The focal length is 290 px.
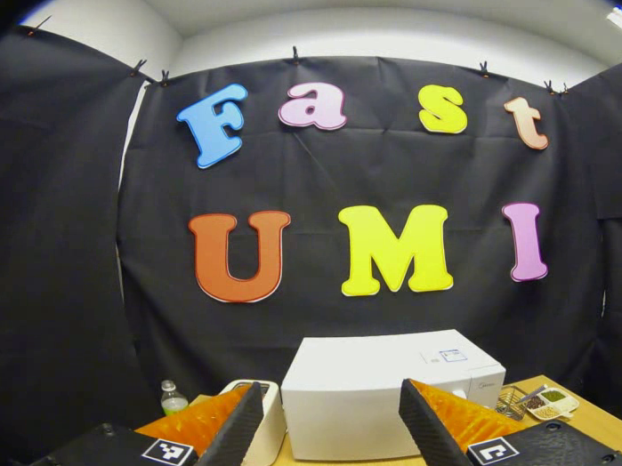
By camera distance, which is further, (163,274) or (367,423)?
(163,274)

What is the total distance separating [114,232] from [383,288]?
32.58 inches

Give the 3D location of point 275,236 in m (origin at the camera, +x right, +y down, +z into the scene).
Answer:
(-0.101, 0.009, 0.797)

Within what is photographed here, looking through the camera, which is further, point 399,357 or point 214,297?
point 214,297

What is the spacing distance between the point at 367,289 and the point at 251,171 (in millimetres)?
524

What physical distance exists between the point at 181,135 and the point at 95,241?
0.47 m

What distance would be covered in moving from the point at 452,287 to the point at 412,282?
13.2cm

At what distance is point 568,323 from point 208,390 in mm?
1294

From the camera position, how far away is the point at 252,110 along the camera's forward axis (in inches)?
33.63

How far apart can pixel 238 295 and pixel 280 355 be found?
0.741 feet

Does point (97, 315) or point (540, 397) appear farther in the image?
point (97, 315)

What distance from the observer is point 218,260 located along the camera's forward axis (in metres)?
0.77

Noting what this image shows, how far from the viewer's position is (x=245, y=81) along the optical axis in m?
0.86

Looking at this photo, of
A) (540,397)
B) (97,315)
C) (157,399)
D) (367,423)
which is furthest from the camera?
(157,399)

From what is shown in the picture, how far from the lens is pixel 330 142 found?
831 millimetres

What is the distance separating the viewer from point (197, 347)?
718 mm

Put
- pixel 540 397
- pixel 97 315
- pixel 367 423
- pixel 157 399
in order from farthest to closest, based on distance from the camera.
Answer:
pixel 157 399
pixel 97 315
pixel 540 397
pixel 367 423

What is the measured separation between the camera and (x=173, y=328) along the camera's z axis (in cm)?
71.7

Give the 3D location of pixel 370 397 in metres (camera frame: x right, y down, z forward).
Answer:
(0.088, 0.291, 0.367)

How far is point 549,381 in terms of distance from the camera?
1.660 ft

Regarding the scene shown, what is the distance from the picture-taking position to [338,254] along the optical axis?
0.80 metres

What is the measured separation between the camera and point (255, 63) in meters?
0.87

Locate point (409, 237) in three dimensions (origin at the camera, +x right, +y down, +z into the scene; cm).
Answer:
(28.5, 1.0, 78.8)
